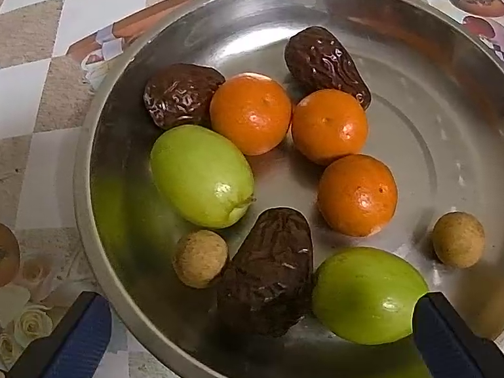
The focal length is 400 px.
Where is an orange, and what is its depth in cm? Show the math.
Location: (357, 195)
Endpoints: (317, 195), (397, 195)
Apparent size = 397 - 317 = 80 px
Real size: about 3.5 cm
Distance from the camera = focal length * real size / apparent size = 400 * 3.5 / 80 = 17.5 cm
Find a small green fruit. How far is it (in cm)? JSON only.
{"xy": [364, 293], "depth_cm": 13.9}
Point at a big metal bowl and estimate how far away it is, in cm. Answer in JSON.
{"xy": [459, 133], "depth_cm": 20.8}
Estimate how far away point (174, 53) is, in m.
0.210
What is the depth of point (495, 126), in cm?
19.7
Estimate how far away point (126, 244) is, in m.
0.164
